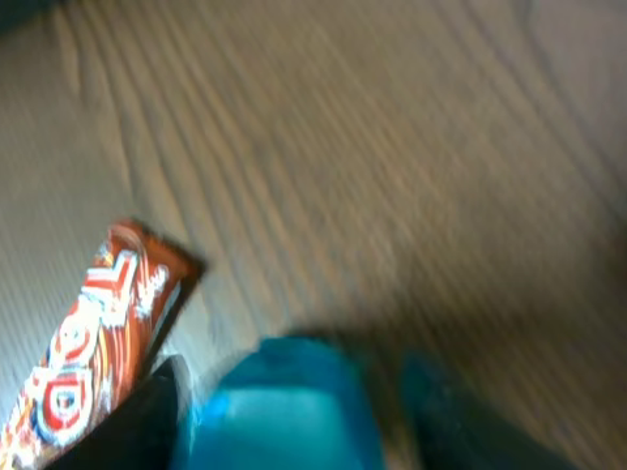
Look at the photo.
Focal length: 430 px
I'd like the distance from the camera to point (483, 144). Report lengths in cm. Approx. 21.9 cm
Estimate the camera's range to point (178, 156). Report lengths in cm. Approx. 22.6 cm
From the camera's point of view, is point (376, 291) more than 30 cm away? No
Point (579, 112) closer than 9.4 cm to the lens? No
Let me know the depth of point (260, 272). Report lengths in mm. Approx. 210 mm
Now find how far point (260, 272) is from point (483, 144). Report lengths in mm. Approx. 130 mm
